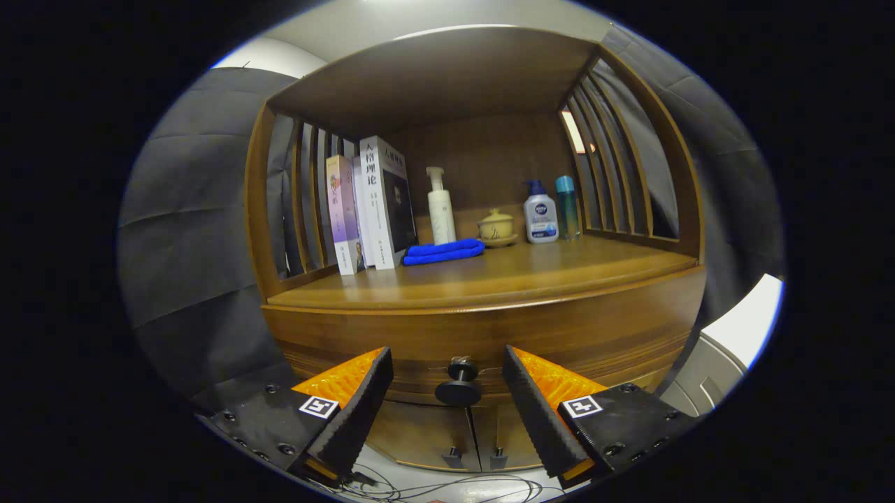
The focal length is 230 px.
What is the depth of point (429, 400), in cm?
19.9
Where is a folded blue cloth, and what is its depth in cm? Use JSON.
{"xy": [444, 251], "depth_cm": 38.5}
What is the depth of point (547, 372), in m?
0.104
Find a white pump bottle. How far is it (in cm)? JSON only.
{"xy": [440, 209], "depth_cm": 43.0}
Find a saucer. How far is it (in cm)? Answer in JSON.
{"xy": [499, 244], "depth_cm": 43.7}
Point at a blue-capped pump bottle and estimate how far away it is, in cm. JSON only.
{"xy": [540, 213], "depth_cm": 41.2}
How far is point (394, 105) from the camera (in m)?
0.361
